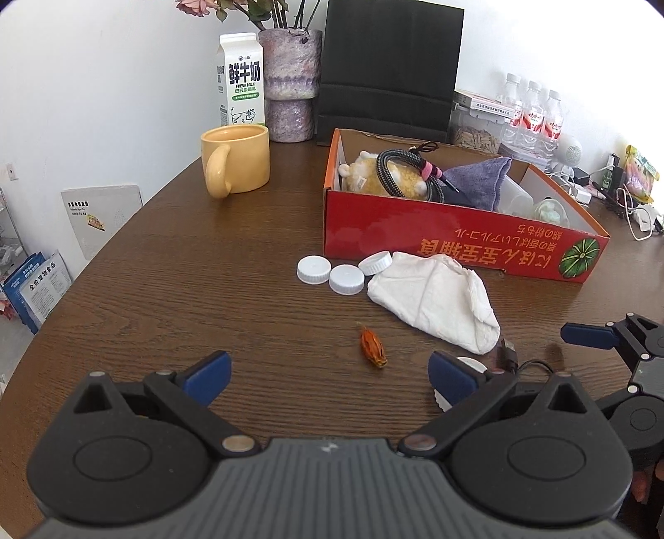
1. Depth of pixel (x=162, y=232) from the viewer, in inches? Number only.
12.4
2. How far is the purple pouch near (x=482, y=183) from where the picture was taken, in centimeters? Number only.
34.3
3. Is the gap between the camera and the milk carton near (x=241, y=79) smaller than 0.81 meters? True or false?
True.
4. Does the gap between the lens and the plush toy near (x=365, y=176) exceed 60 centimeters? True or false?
False.
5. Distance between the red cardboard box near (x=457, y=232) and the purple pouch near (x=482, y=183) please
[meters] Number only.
0.139
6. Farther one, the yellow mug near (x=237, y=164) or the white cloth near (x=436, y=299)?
yellow mug
